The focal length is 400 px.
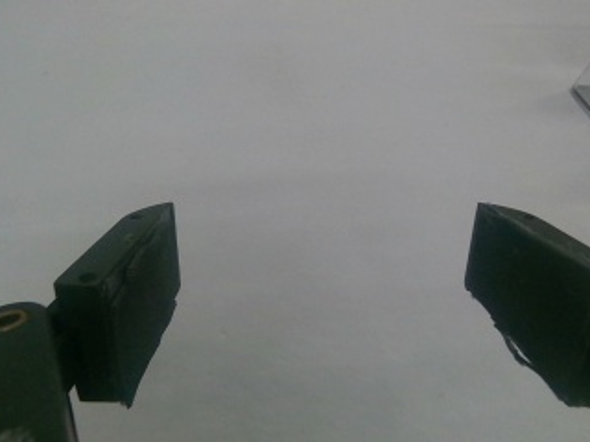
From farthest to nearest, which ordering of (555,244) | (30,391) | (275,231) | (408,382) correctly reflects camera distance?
1. (275,231)
2. (408,382)
3. (555,244)
4. (30,391)

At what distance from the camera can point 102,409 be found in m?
0.12

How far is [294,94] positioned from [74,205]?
0.402 ft

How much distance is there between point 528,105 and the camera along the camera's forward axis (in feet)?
0.76

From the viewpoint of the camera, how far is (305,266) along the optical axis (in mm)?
155

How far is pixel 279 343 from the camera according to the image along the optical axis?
136 mm

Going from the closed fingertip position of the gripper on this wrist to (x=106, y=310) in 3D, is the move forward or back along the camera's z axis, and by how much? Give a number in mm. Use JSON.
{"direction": "back", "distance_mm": 49}

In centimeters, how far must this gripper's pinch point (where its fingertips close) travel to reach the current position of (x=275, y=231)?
5.3

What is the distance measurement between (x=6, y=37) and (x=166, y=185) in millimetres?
148

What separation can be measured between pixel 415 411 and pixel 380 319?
1.24 inches

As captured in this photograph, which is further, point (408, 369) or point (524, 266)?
point (408, 369)

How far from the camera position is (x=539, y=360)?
0.08m

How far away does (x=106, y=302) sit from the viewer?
6.3cm

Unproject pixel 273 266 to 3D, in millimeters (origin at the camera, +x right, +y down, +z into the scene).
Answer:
(-8, 17, 153)

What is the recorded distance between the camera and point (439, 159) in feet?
0.65

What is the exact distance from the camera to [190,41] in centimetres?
23.6

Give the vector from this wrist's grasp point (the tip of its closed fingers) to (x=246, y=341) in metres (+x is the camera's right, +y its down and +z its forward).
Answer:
(-0.023, 0.039, 0.023)

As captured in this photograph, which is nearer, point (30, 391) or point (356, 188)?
point (30, 391)

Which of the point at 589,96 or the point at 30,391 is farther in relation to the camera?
the point at 589,96

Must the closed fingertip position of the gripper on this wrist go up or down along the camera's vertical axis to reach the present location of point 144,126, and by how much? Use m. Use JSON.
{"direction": "up", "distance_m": 0.048}

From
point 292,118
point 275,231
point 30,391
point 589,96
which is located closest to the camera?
point 30,391

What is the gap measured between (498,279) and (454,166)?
121mm

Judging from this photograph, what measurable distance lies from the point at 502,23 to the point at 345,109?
0.17 metres

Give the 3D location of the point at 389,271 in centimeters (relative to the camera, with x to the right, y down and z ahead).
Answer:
(3.7, 2.0, 15.7)

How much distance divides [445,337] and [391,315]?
0.02 metres

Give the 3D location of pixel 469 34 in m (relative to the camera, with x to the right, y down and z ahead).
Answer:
(0.119, -0.129, 0.277)

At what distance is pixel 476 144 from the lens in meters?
0.21
